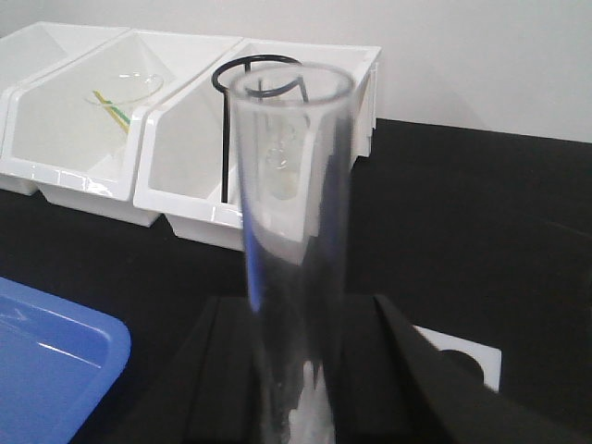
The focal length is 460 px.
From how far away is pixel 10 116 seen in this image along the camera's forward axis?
1.394ft

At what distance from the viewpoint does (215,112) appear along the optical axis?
437 mm

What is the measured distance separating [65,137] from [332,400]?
47.1 cm

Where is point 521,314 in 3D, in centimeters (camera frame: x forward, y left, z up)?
(33.5, -16.2, -7.7)

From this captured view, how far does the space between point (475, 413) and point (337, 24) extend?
51.3 cm

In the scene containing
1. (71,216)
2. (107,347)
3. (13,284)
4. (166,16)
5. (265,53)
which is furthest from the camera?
(166,16)

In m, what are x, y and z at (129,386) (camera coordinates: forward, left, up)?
(0.308, 0.113, -0.119)

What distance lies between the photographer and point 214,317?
98 millimetres

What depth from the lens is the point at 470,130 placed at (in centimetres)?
52.6

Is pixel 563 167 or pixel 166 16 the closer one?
pixel 563 167

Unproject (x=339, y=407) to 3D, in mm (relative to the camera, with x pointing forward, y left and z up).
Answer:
(84, -8, -36)

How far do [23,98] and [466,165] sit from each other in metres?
0.438

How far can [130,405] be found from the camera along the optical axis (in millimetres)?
306

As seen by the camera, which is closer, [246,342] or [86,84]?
[246,342]

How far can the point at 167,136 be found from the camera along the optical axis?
38.0 centimetres

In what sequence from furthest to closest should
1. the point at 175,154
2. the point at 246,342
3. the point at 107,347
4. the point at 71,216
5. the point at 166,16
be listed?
the point at 166,16, the point at 71,216, the point at 175,154, the point at 107,347, the point at 246,342

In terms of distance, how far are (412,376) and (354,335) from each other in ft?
0.060

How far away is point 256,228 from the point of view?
0.259ft

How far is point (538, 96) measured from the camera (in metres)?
0.483

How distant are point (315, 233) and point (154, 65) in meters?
0.544

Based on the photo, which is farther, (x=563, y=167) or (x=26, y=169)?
(x=563, y=167)

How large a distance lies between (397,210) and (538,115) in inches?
8.14

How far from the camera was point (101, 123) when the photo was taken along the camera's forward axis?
1.680 ft
